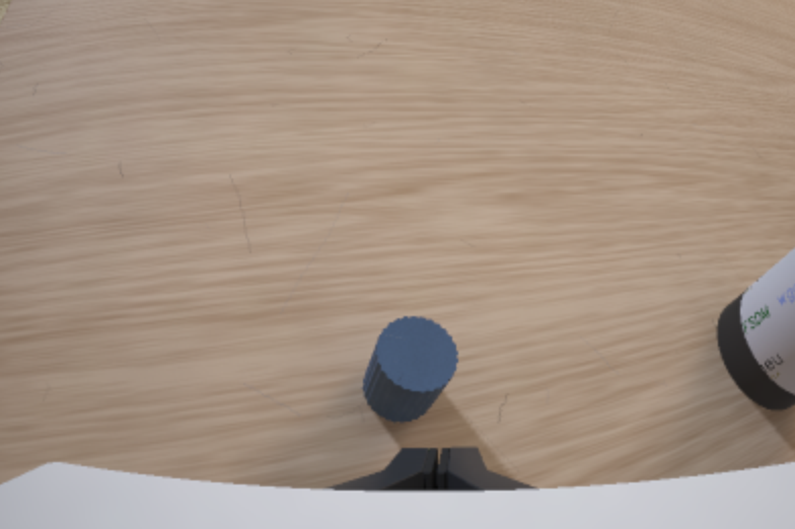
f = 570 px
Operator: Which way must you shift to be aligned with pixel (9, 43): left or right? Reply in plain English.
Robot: From what I can see, left.
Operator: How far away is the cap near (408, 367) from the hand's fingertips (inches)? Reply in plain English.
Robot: roughly 1.2 inches
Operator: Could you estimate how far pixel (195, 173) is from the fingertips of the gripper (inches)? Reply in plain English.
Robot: Close to 5.1 inches.
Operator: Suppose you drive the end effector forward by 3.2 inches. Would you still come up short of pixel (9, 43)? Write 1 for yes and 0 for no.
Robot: 0
